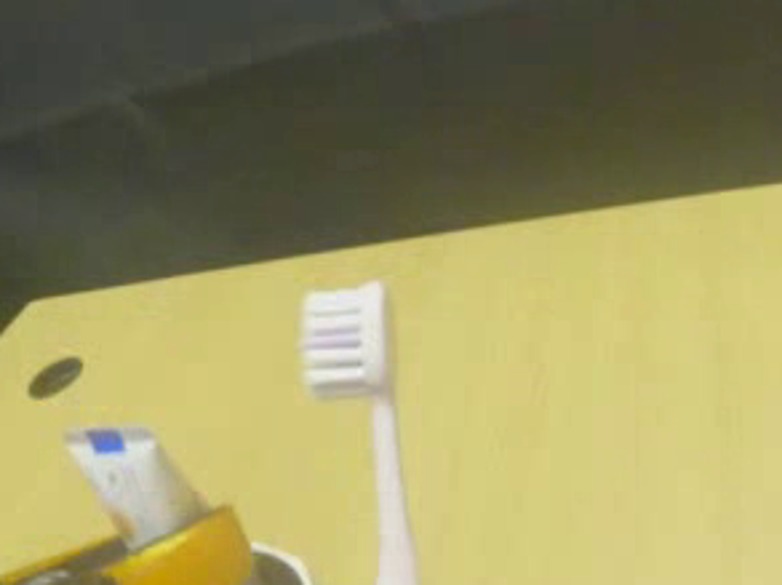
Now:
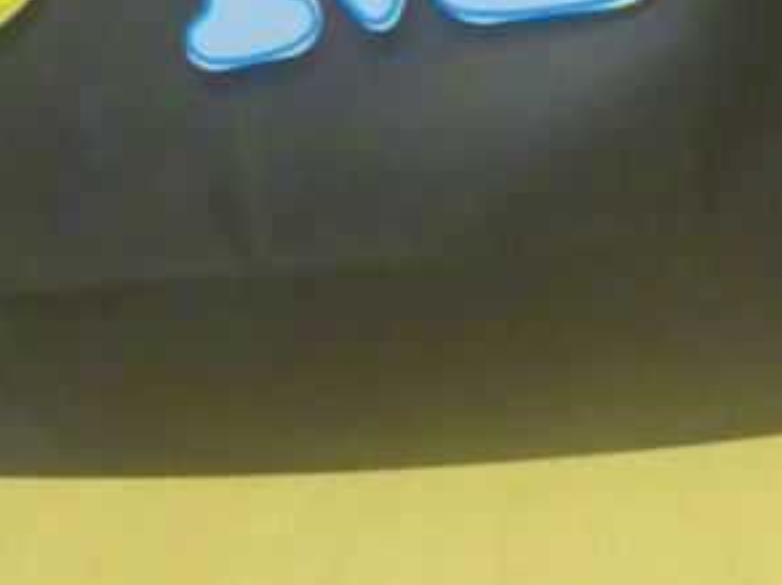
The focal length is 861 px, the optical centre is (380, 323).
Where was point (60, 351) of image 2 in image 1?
[222, 145]
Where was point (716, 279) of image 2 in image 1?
out of view
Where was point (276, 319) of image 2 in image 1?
[443, 80]
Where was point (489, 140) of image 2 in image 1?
out of view
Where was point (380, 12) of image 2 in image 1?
out of view
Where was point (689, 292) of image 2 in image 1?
out of view
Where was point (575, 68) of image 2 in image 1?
out of view
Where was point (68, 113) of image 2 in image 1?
out of view
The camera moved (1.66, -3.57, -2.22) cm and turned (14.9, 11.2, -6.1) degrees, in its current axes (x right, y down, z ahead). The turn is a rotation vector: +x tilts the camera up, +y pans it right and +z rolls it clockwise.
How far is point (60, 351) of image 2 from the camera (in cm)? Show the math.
In image 1: (222, 145)
Lens distortion: too large to triangulate
Depth: about 73.0 cm
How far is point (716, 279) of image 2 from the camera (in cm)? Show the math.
In image 1: out of view, so can't triangulate
Depth: about 58.3 cm
